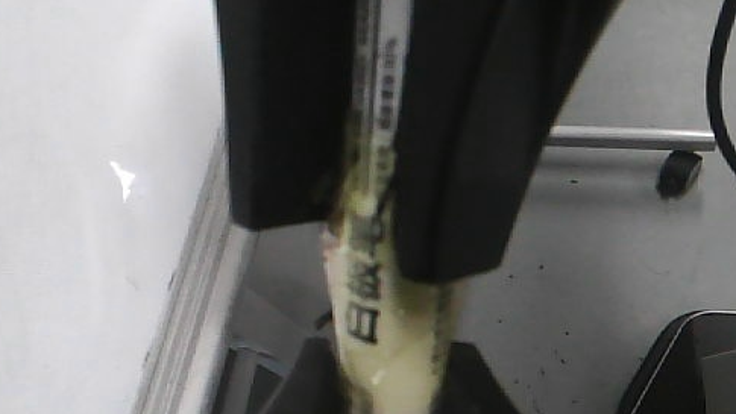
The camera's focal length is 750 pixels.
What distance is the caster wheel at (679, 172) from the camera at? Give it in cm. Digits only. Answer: 97.1
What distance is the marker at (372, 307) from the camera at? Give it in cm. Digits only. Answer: 9.0
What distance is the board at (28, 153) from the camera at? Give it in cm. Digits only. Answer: 19.6
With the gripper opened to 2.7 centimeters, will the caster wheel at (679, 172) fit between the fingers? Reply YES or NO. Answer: NO
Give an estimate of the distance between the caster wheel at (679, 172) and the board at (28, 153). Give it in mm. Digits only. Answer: 904
